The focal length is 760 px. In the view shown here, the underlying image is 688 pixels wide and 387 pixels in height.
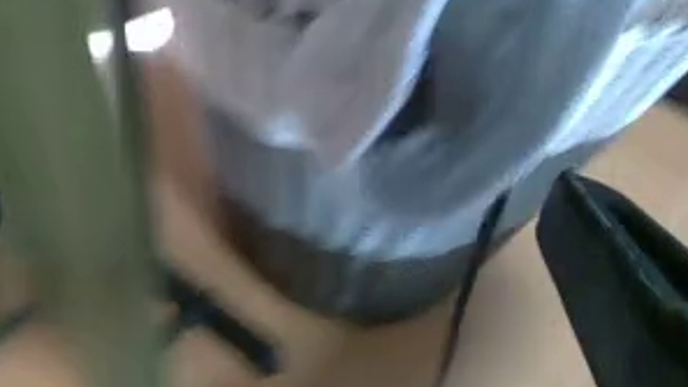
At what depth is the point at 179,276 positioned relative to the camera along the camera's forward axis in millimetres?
901

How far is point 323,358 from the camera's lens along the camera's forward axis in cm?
88.3

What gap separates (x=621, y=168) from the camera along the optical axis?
112.8 centimetres

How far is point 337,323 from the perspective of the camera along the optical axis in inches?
35.75

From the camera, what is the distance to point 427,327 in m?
0.93

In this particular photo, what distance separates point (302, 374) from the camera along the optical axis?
86.6 cm

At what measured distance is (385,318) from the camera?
2.952 ft

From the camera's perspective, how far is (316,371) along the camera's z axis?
2.861ft
